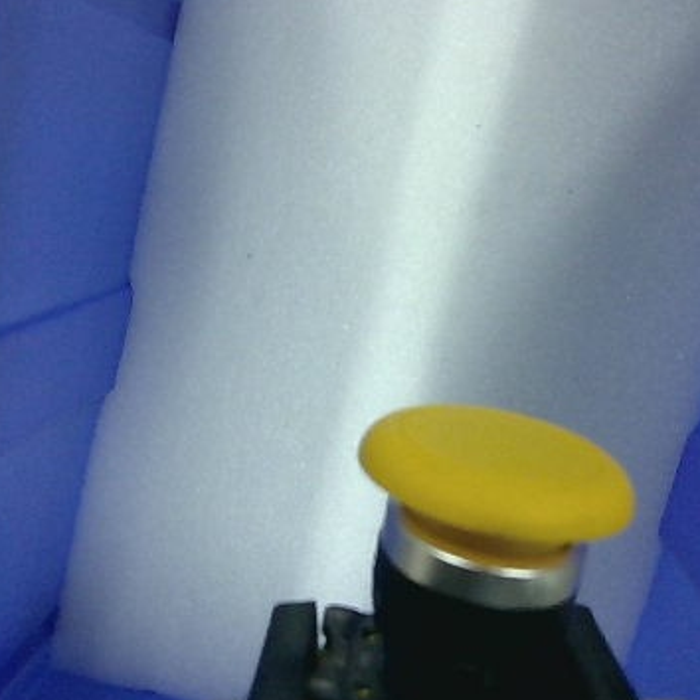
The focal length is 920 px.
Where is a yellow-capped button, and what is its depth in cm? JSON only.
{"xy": [505, 487], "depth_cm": 13.3}
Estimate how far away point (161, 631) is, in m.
0.292
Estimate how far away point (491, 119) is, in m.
0.260
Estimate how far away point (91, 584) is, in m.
0.291
